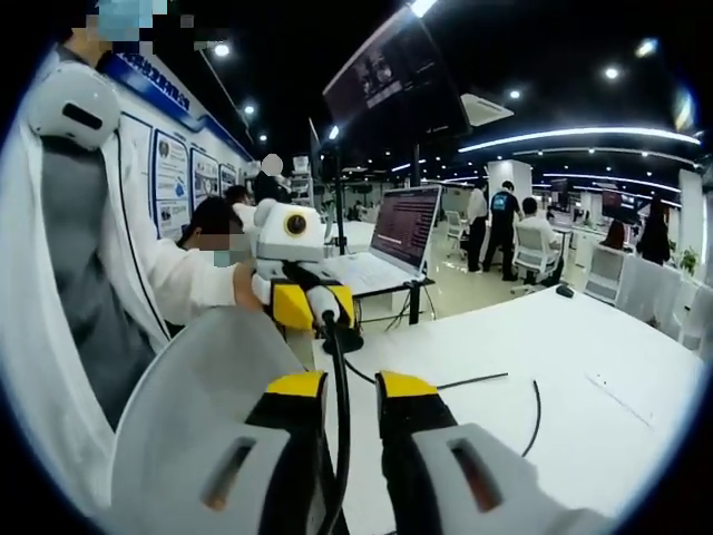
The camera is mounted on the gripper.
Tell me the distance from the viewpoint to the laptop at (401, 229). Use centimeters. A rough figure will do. 70 cm
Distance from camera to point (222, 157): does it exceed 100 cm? Yep
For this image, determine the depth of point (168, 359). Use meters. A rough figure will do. 0.17 m
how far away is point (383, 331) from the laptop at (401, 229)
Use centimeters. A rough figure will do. 31 cm
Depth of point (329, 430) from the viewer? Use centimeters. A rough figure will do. 32 cm
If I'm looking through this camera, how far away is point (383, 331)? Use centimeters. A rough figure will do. 63 cm
